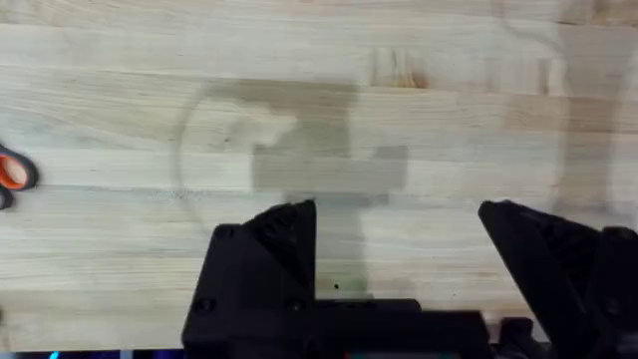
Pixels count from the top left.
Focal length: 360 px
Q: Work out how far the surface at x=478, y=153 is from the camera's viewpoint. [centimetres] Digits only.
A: 48.2
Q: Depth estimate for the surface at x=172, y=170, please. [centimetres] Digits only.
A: 45.2
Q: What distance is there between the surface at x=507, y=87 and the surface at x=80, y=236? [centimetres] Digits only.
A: 57.8
